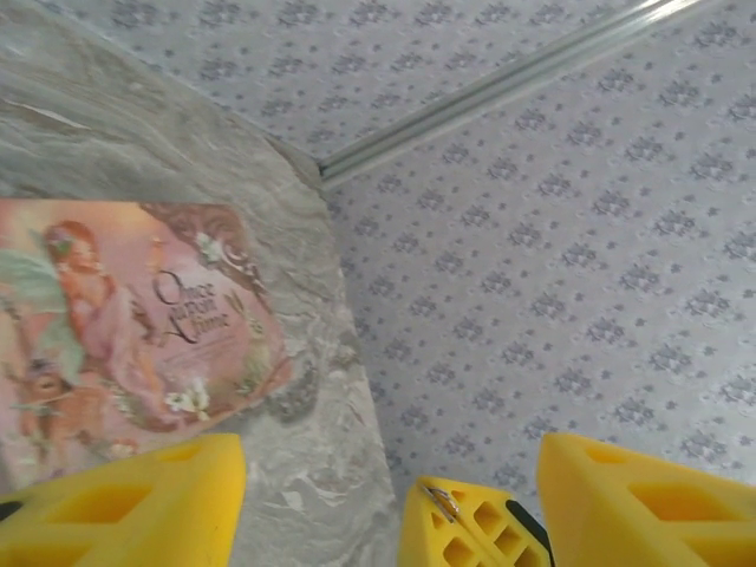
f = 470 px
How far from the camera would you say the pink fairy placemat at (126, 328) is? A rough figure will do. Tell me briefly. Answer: Somewhere near 12 in.
